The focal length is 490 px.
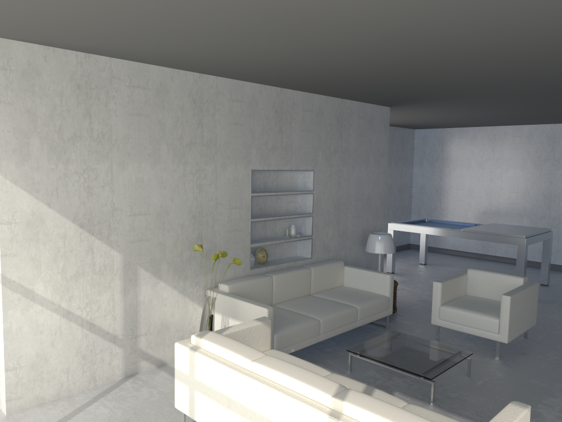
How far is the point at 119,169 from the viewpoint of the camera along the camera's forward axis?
12.3ft

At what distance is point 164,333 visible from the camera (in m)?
4.16

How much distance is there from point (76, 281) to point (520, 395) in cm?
347

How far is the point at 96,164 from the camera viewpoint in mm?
3617

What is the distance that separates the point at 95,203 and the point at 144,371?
1.47 meters

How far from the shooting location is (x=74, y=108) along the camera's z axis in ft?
11.4

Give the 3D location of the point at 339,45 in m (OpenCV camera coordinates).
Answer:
(0.38, -1.06, 3.13)

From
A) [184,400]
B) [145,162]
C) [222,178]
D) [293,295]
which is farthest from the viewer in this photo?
[293,295]

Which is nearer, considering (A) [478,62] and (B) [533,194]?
(A) [478,62]

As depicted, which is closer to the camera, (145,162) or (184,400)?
(184,400)

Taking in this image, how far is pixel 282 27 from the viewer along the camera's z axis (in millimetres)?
2738

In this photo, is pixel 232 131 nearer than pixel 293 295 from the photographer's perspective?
Yes

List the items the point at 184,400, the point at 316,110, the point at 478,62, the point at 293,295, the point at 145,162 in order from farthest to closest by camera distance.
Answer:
the point at 316,110
the point at 293,295
the point at 145,162
the point at 478,62
the point at 184,400

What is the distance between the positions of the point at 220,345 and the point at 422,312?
3605 mm

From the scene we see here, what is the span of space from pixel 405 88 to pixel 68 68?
10.0ft

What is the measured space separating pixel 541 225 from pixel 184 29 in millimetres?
7708

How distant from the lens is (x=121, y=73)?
3.70 meters

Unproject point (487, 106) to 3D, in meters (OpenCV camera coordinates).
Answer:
(2.59, -1.31, 6.12)

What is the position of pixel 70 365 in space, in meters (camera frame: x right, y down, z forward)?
(-1.56, 1.14, 3.60)

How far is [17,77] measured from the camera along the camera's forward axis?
319cm

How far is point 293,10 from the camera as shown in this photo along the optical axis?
2440 mm

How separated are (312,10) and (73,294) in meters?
2.59

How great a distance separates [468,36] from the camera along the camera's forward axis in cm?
286
